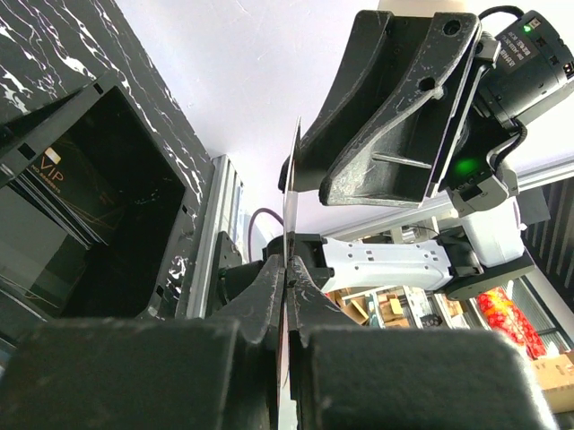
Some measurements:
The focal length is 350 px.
[request] farther from camera: the point at (552, 260) than the point at (117, 382)? Reply YES or NO.
[reply] YES
[request] Assess if the point at (330, 16) is at a larger distance from the camera than the point at (381, 239). Reply YES or NO.
[reply] NO
[request] Depth estimate for the point at (305, 193), please.
[reply] I'd say 77.8cm.
[request] Camera-to-point at (533, 407) range?
[reply] Approximately 2.9cm.
[request] Could you estimate how far the point at (482, 95) is from the camera?
[reply] 25.3cm, roughly.
[request] Using depth, how far is the point at (330, 16) from the point at (482, 95)?
[reply] The distance is about 37.4cm.
[request] Find the distance between the point at (381, 239) and the point at (305, 193).
[reply] About 23.3cm, straight-line.
